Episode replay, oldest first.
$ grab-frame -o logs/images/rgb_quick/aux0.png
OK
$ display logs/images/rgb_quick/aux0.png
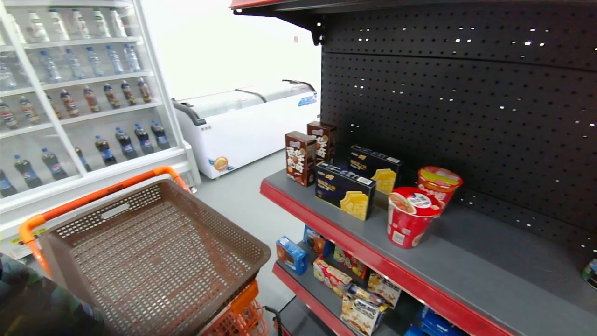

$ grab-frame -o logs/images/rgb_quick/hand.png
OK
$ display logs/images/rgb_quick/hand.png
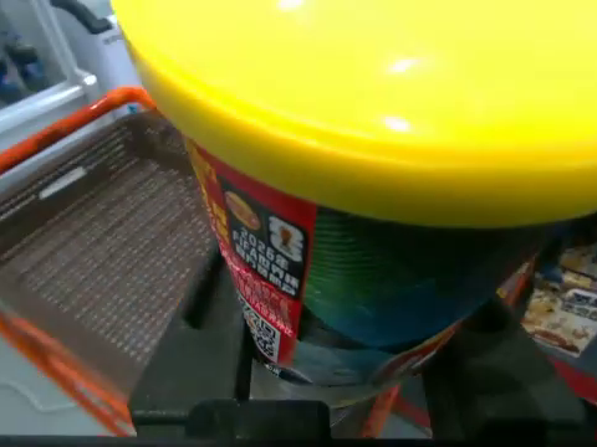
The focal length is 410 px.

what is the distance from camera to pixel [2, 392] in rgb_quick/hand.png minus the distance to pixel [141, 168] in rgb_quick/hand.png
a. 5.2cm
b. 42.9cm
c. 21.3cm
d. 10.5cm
b. 42.9cm
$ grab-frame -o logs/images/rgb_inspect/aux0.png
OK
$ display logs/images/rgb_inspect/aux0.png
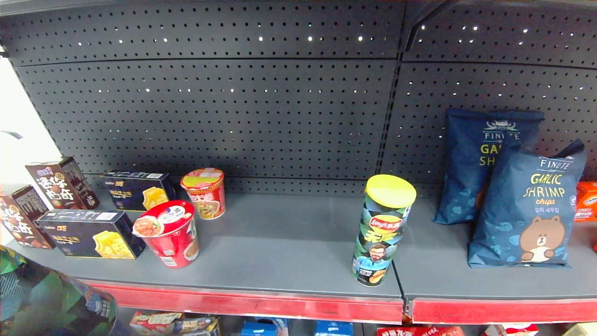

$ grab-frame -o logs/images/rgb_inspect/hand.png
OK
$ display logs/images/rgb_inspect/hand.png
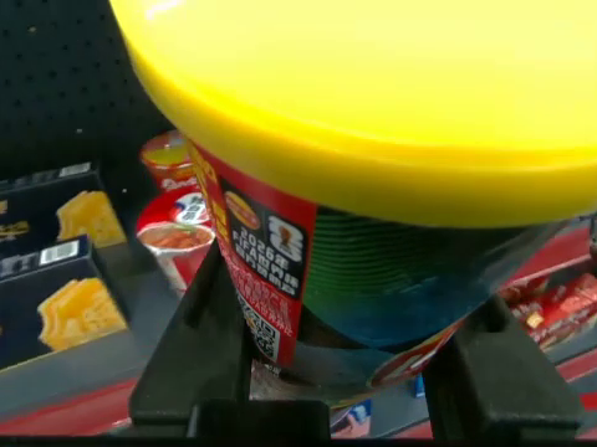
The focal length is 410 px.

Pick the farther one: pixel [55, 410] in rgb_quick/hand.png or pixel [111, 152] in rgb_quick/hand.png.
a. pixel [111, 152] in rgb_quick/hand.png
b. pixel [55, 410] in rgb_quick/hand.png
b. pixel [55, 410] in rgb_quick/hand.png
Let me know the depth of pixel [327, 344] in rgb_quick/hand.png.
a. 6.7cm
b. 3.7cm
a. 6.7cm
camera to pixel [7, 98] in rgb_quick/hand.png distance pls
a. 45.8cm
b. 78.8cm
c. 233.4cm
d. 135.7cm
d. 135.7cm
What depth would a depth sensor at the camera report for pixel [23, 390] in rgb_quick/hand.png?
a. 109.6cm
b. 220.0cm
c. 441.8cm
a. 109.6cm
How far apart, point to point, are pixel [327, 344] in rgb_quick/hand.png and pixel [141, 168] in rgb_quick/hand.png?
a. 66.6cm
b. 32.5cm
a. 66.6cm
